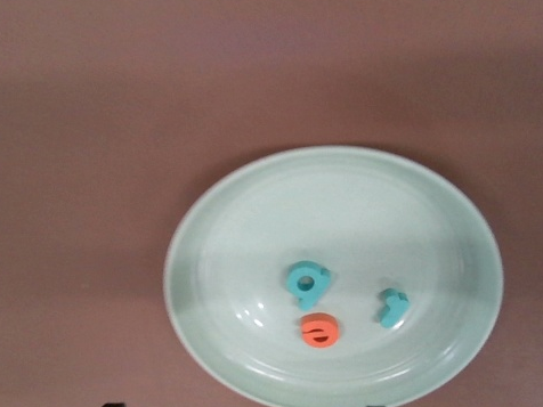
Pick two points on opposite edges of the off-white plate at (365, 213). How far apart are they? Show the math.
Physical span ≈ 19.4 cm
Edges: (164, 280), (502, 280)
Span in pixels = 502 − 164 = 338 px
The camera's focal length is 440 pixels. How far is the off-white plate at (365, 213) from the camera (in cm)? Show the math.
Distance = focal length × physical span / span in pixels = 440 × 19.4 / 338 = 25.3 cm
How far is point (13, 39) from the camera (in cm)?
22.2
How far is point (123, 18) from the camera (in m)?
0.21
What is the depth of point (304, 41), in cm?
21.2
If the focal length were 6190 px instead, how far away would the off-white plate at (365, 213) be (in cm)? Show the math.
Distance = focal length × physical span / span in pixels = 6190 × 19.4 / 338 = 355.3 cm
